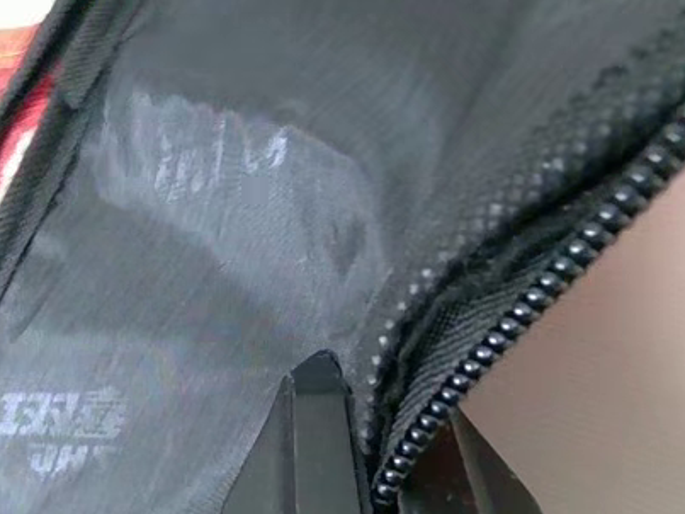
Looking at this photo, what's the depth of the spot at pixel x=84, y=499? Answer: 11.4 cm
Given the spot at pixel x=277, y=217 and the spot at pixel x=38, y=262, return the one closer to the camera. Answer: the spot at pixel x=277, y=217
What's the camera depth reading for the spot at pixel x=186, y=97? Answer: 13.1 cm
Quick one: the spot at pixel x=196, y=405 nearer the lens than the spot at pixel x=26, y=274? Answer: yes
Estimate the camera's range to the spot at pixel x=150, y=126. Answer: 13.4 cm
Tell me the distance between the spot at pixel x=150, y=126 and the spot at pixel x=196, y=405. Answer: 5.8 cm
